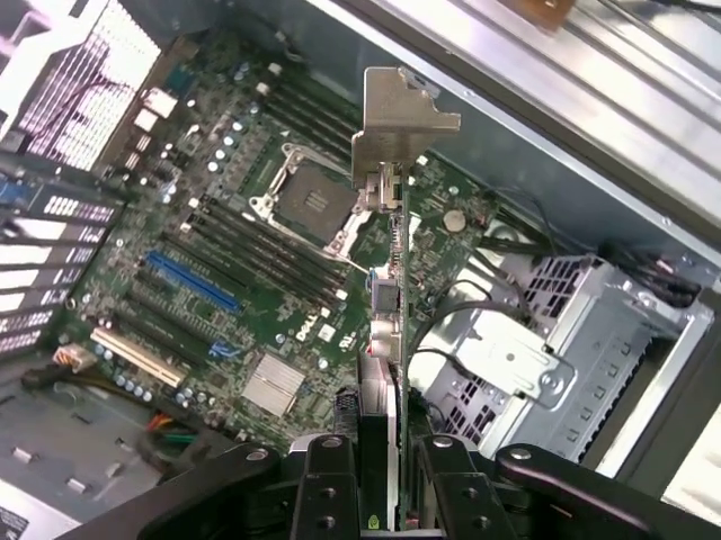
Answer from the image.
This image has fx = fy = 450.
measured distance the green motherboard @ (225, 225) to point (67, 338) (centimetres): 17
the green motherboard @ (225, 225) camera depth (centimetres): 39
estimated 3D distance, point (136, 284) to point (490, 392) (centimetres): 32
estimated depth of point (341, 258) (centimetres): 39
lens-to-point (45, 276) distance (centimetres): 34
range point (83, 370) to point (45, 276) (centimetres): 9
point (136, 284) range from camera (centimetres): 39
